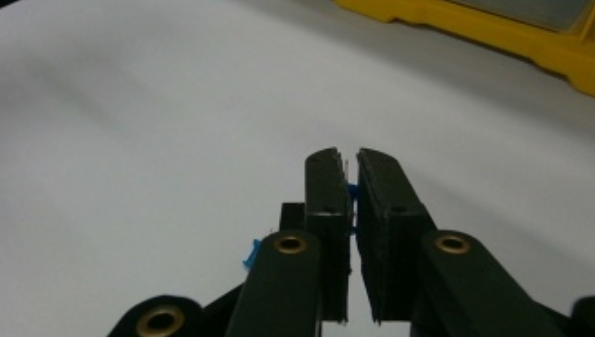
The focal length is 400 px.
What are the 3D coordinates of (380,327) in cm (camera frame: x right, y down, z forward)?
(3.5, 6.6, 16.5)

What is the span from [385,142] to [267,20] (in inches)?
6.69

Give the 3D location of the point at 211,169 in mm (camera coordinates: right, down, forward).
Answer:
(-50, 0, 234)

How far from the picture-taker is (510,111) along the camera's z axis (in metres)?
0.23

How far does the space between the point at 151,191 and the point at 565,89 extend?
0.837 feet

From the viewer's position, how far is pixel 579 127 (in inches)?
8.35

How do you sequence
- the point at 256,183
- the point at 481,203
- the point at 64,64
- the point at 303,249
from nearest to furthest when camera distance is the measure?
the point at 303,249 → the point at 481,203 → the point at 256,183 → the point at 64,64

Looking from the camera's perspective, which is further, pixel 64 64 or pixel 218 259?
pixel 64 64

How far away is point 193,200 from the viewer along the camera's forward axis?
8.70 inches

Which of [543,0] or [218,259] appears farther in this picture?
[543,0]

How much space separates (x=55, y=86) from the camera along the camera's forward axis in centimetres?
31.4

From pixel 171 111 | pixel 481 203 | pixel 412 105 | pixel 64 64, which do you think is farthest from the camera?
pixel 64 64

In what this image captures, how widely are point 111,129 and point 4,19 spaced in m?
0.25

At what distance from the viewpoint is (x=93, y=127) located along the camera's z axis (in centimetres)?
27.4

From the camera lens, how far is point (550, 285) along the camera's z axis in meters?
0.16

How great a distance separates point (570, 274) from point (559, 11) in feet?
0.50

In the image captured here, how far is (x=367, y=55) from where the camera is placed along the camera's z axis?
28.2 centimetres

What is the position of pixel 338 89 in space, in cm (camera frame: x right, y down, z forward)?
(2.8, -5.3, 26.2)

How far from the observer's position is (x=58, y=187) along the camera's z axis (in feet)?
0.80

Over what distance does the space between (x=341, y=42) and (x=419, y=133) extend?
0.11 m

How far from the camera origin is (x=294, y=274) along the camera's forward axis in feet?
0.21

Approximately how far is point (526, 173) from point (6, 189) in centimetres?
30.2

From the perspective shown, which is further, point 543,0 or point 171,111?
point 171,111
